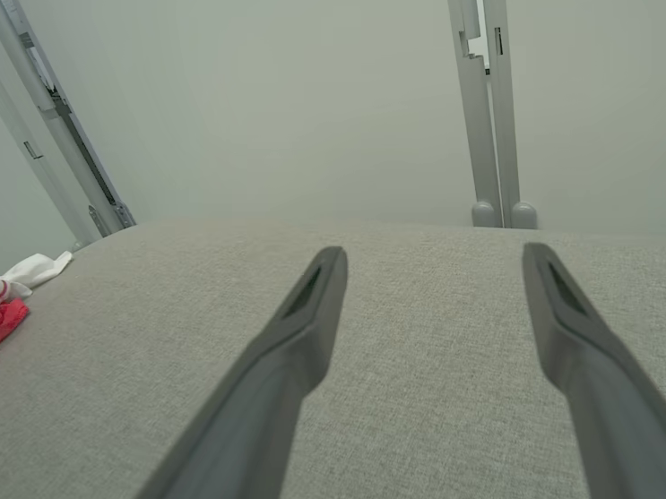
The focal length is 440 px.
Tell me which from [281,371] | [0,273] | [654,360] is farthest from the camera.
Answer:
[0,273]

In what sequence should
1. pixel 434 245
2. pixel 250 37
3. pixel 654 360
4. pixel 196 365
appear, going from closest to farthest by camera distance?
pixel 654 360 < pixel 196 365 < pixel 434 245 < pixel 250 37

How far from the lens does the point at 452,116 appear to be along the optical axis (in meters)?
0.650

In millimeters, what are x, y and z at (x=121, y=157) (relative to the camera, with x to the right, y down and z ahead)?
(-517, -232, 1197)

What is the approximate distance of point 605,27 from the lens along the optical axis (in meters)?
0.471

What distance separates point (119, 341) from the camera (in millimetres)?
379

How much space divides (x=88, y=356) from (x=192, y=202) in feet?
2.628

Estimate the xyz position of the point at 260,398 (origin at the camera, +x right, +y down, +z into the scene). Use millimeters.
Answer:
(-11, 23, 75)

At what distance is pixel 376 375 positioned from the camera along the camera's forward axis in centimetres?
26.2

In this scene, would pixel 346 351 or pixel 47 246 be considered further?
pixel 47 246

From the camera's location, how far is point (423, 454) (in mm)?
210

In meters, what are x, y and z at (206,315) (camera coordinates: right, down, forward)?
(-0.096, 0.051, 0.372)

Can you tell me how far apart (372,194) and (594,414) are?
0.766m

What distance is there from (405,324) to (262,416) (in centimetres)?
22.8

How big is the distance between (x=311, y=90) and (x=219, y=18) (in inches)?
8.22

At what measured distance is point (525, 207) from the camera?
659 millimetres

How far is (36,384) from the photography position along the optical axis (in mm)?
365

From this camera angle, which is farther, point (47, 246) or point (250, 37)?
point (47, 246)

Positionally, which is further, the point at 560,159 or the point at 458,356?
the point at 560,159

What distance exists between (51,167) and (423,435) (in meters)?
1.059

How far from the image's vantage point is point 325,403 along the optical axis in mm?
257

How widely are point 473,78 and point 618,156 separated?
231 millimetres

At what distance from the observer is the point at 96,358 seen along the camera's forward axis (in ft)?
1.207
